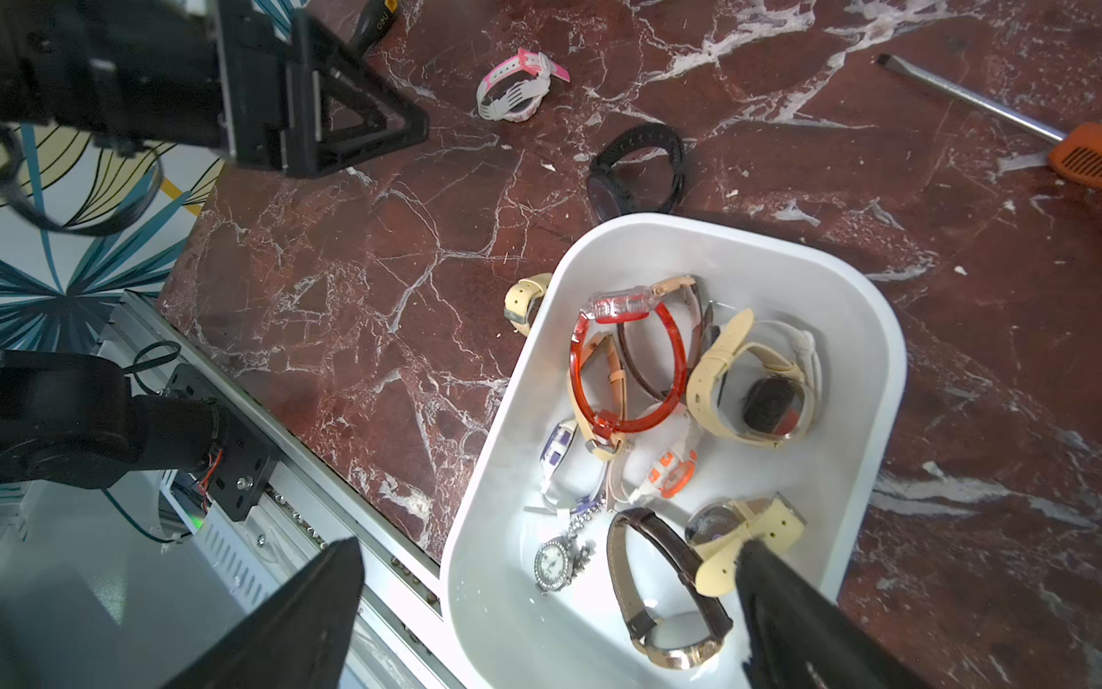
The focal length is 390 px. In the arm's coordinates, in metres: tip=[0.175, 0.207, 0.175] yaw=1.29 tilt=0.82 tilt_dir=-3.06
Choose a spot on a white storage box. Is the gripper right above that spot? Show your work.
White storage box: at (534, 639)
Going straight down, the gripper lands at: (630, 504)
Error right in the image ~ -0.057 m
Error up in the image ~ -0.070 m
Image right, in the arm's axes = (cos(yaw), sin(yaw)) = (cos(1.29), sin(1.29)) = (0.277, 0.961)
Image up, in the arm's axes = (-sin(yaw), cos(yaw)) = (-0.961, 0.277)
Move = error right * image right + error up * image up = -0.057 * (0.277, 0.961) + (-0.070) * (-0.961, 0.277) = (0.051, -0.074) m
Goal = tip + move = (0.175, 0.207) + (0.051, -0.074) = (0.226, 0.133) m
Length of the move = sqrt(0.051**2 + (-0.074)**2) = 0.090 m
Lined up (within 0.02 m)? 0.090 >= 0.02, so no
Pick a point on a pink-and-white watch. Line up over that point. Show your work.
Pink-and-white watch: at (518, 104)
Going straight down, the gripper lands at: (630, 504)
Error right in the image ~ -0.079 m
Error up in the image ~ 0.295 m
Image right, in the arm's axes = (cos(yaw), sin(yaw)) = (cos(1.29), sin(1.29)) = (0.277, 0.961)
Image up, in the arm's axes = (-sin(yaw), cos(yaw)) = (-0.961, 0.277)
Move = error right * image right + error up * image up = -0.079 * (0.277, 0.961) + 0.295 * (-0.961, 0.277) = (-0.305, 0.006) m
Goal = tip + move = (0.175, 0.207) + (-0.305, 0.006) = (-0.130, 0.213) m
Length of the move = sqrt((-0.305)**2 + 0.006**2) = 0.305 m
Lined up before moving (within 0.02 m)? 0.305 >= 0.02, so no
